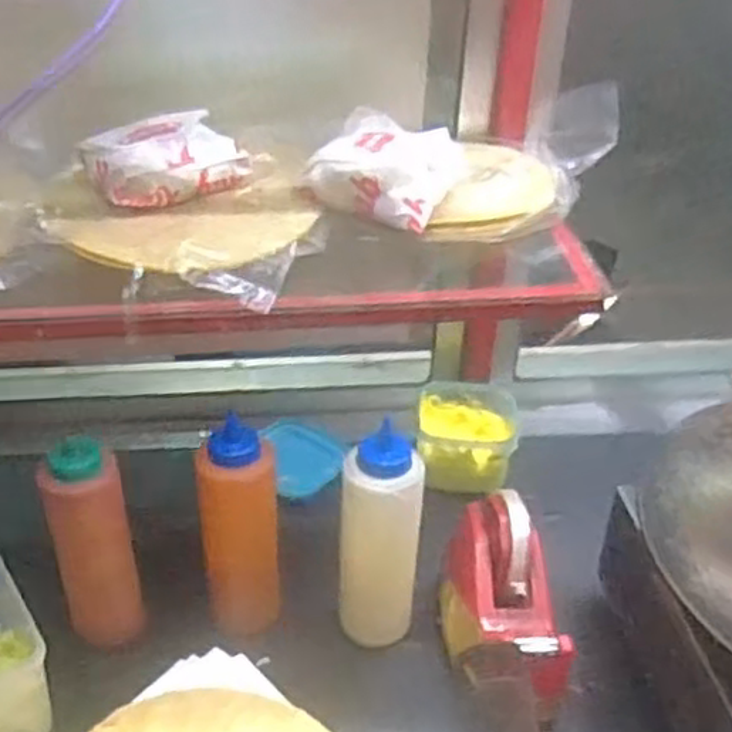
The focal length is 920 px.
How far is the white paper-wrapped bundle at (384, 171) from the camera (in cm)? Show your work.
Opposite edges: (323, 146), (452, 189)
True size ≈ 10.6 cm
Size in the image = √((452 - 323)² + (189 - 146)²) = 136 px
Depth = focal length · true size / size in the image = 920 · 10.6 / 136 = 71.7 cm
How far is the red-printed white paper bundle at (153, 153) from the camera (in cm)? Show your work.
Opposite edges: (91, 182), (235, 141)
True size ≈ 11.6 cm
Size in the image = √((235 - 91)² + (182 - 141)²) = 150 px
Depth = focal length · true size / size in the image = 920 · 11.6 / 150 = 71.1 cm
